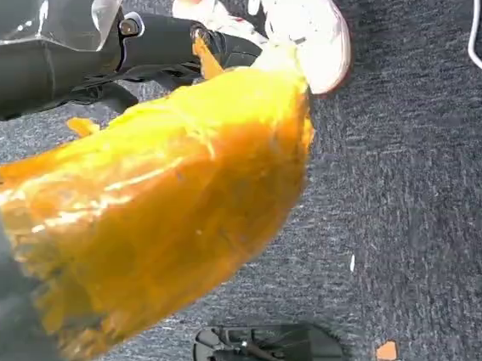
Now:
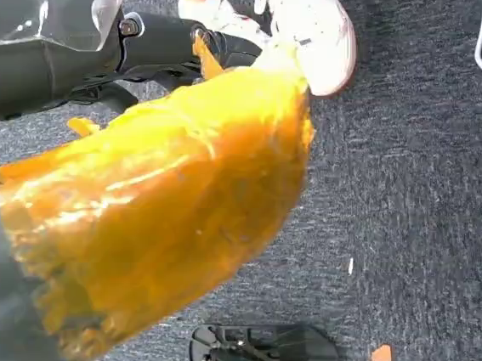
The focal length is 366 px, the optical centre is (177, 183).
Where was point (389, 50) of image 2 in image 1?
[383, 47]
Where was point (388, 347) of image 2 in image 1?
[392, 344]
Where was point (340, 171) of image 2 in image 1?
[339, 168]
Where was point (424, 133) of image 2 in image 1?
[421, 129]
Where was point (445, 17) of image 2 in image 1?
[437, 13]
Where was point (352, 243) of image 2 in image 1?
[353, 240]
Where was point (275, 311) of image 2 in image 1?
[278, 311]
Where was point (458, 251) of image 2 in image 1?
[459, 244]
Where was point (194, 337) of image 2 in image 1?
[197, 339]
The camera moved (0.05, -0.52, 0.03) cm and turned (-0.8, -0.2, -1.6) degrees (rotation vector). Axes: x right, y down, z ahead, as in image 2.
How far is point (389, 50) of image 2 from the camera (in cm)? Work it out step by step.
Same point in image 1: (383, 47)
Lens distortion: small
With the camera's turn undone = (383, 47) rotated by (0.8, 0.2, 1.6) degrees = (390, 47)
Disparity in y = 47 - 50 = -3 px, too small to triangulate
Depth by eye ≈ 63.9 cm
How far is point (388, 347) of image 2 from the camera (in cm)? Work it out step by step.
Same point in image 1: (392, 344)
Lens distortion: small
With the camera's turn undone = (392, 344) rotated by (0.8, 0.2, 1.6) degrees = (388, 344)
Disparity in y = 344 - 347 = -3 px, too small to triangulate
Depth by eye ≈ 56.3 cm
